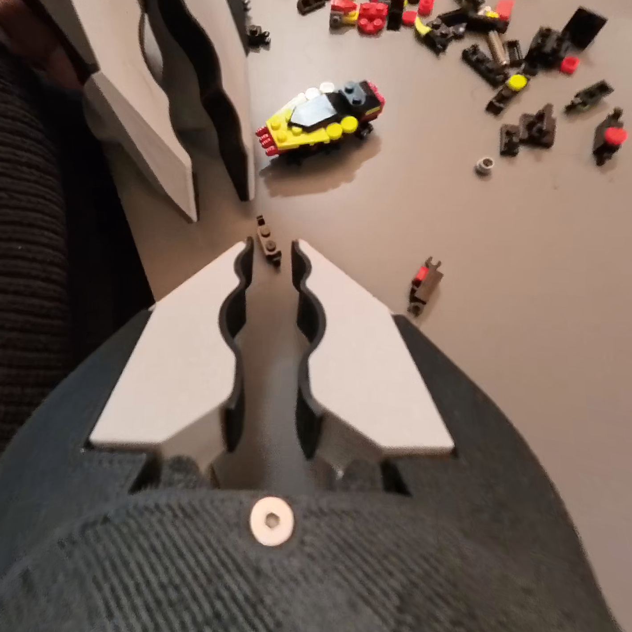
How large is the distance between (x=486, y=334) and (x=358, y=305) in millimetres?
95

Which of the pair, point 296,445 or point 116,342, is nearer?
point 116,342

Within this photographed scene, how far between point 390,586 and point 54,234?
0.151m

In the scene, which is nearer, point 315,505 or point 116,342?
point 315,505

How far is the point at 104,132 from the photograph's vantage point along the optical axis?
14.1cm

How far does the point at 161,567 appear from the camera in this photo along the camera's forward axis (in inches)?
1.87

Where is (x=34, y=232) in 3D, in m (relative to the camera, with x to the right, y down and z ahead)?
(-0.107, -0.032, 0.122)

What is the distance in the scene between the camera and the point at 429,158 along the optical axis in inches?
7.33

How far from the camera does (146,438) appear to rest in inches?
2.53

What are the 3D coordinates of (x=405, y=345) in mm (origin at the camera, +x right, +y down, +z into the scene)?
(21, 6, 89)

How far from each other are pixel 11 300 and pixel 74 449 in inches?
3.69

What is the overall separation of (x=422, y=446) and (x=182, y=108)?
18.4 cm

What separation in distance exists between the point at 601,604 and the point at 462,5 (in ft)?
0.894

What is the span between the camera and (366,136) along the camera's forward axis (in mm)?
188

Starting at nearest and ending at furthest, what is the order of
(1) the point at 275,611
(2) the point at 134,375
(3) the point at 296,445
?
(1) the point at 275,611 → (2) the point at 134,375 → (3) the point at 296,445

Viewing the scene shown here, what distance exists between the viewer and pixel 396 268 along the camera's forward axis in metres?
0.175

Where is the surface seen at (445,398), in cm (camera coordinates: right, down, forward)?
(2.5, 1.6, 7.8)

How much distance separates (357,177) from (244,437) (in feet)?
0.452

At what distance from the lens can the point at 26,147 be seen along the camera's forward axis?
123 millimetres

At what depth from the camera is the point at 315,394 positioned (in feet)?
0.248

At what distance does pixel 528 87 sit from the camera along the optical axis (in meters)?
0.194

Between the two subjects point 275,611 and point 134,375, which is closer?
point 275,611

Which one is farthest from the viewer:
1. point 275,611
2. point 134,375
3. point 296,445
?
point 296,445
